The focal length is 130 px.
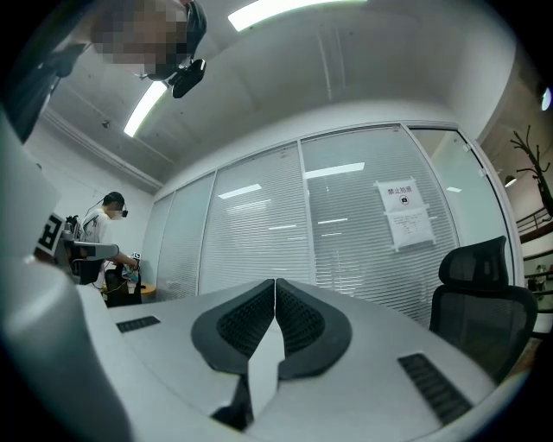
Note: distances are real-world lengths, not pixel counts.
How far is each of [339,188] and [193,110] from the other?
2.669m

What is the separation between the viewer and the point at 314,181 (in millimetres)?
970

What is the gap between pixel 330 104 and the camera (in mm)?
1206

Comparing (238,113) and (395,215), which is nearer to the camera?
(395,215)

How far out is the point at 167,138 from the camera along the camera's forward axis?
2.075 metres

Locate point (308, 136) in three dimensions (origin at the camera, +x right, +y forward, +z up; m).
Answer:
(0.322, 1.129, 0.773)

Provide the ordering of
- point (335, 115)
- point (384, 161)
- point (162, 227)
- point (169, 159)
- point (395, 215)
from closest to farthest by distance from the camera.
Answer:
point (395, 215)
point (384, 161)
point (335, 115)
point (162, 227)
point (169, 159)

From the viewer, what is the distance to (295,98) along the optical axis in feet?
4.876

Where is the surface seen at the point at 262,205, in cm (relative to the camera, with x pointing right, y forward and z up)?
(-11.2, 108.8, 9.9)

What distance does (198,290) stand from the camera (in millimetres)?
1056

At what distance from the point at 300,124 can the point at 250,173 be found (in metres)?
0.780

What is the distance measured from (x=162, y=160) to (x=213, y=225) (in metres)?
2.710

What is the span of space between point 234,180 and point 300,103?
1370 millimetres

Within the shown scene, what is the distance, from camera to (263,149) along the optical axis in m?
1.307

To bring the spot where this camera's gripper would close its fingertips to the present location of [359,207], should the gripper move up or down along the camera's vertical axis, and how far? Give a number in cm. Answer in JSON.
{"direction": "up", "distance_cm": 11.4}

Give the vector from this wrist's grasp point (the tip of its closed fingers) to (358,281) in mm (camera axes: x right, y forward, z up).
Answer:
(486, 533, -326)

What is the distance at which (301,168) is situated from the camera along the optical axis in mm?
1061

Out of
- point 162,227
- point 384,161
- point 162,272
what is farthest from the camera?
point 162,227

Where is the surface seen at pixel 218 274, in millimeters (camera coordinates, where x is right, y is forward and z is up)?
(-497, 1028, -498)

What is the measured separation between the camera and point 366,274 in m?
0.635

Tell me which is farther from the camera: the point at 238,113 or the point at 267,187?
the point at 238,113

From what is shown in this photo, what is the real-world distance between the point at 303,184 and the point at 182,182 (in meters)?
2.020

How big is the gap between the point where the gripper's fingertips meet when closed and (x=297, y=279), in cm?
76.9

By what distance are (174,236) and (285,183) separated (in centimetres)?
161.9

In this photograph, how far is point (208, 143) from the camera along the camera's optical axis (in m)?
1.985

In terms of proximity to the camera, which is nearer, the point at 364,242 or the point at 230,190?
the point at 364,242

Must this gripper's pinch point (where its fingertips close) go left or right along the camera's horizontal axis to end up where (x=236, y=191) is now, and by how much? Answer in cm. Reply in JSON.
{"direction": "left", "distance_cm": 38.8}
